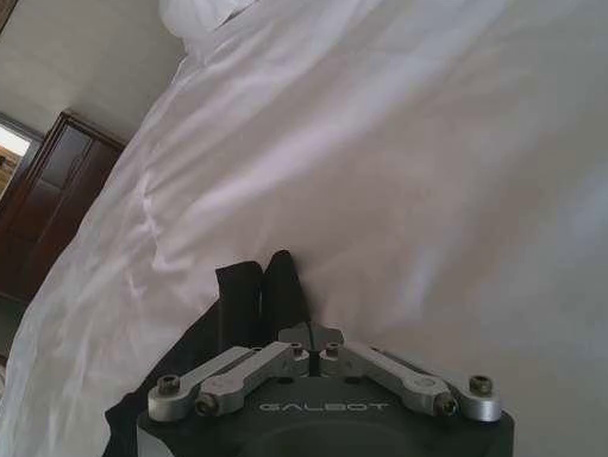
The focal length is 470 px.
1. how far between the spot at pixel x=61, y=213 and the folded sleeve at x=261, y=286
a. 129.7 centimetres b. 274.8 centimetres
b
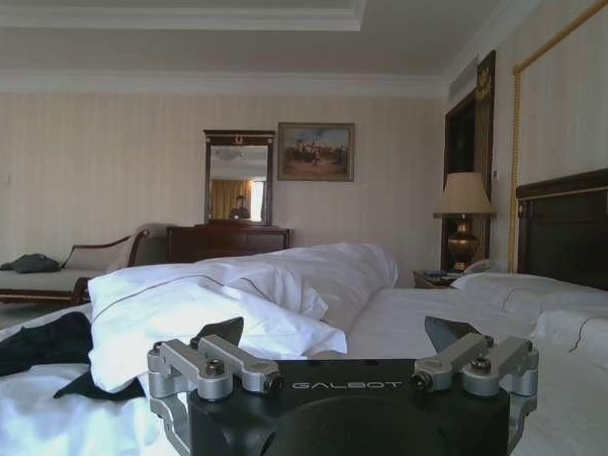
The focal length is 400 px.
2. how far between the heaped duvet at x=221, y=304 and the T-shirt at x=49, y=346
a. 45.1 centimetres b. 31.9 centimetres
a
